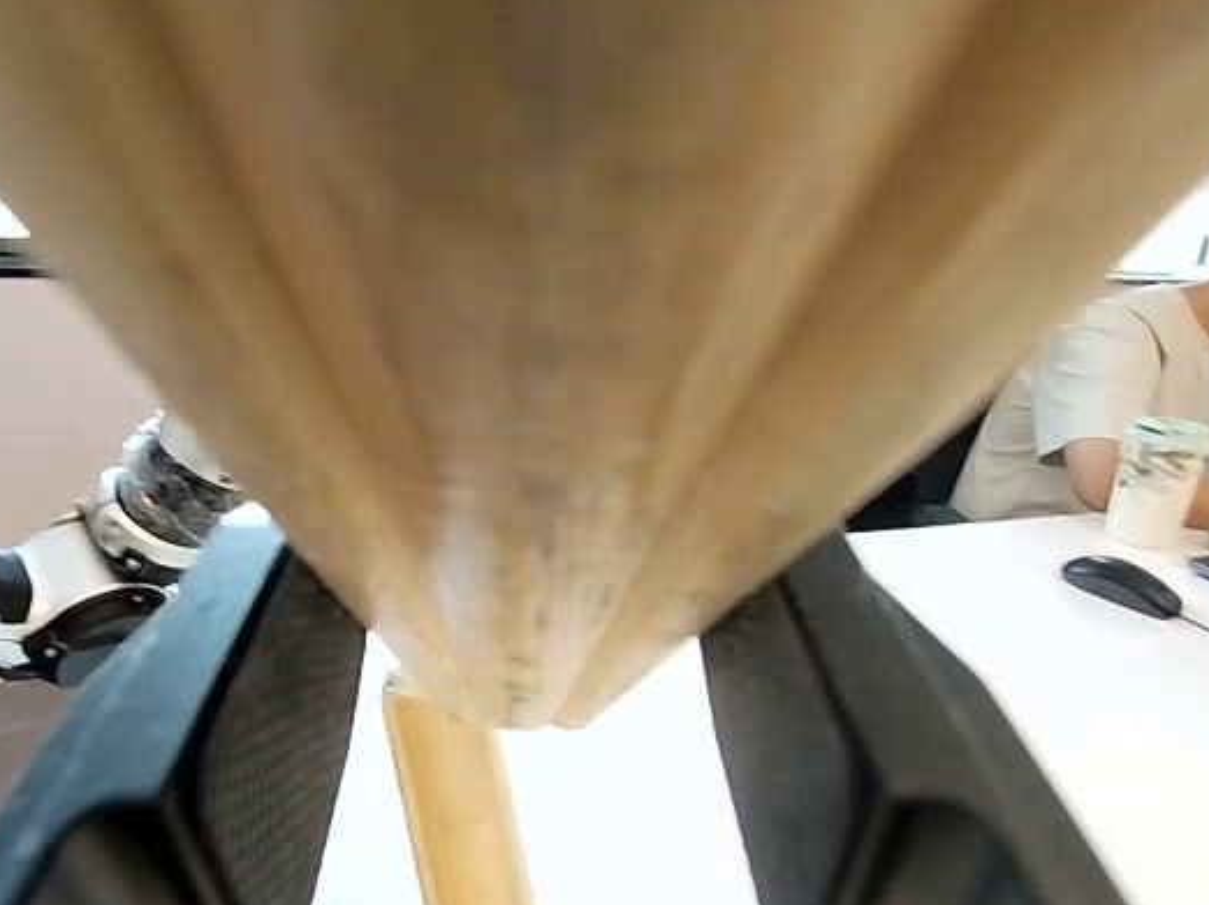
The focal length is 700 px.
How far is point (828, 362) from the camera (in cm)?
4.8
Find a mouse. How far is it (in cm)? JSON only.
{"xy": [1126, 582], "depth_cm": 67.5}
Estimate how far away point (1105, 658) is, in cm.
60.1
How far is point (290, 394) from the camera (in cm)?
5.0
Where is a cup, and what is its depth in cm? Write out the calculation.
Location: (1149, 480)
Opposite edges: (1147, 548), (1173, 417)
Size in pixels = sqrt((1173 - 1147)^2 + (548 - 417)^2) = 134 px
True size ≈ 15.0 cm
Depth = focal length * true size / size in pixels = 700 * 15.0 / 134 = 78.4 cm
